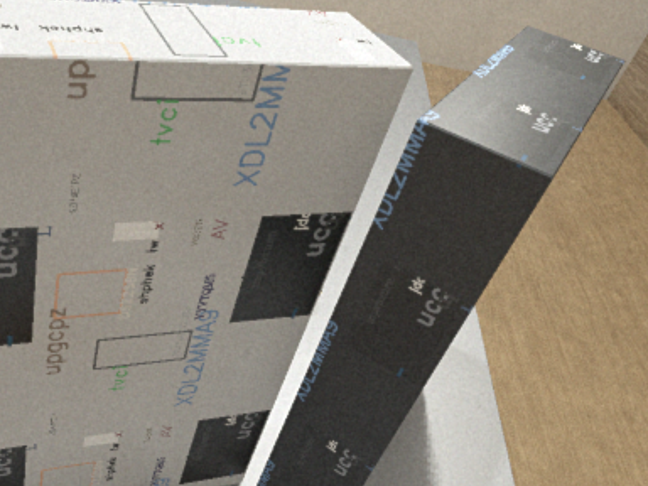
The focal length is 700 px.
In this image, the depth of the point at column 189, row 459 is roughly 42 centimeters.
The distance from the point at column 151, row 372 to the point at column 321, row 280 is 10 centimeters.
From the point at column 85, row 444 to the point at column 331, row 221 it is 18 centimeters.
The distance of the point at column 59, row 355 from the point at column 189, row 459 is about 14 centimeters.
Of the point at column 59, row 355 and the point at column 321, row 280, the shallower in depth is the point at column 59, row 355.
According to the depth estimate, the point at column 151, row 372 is 35 centimeters from the camera.
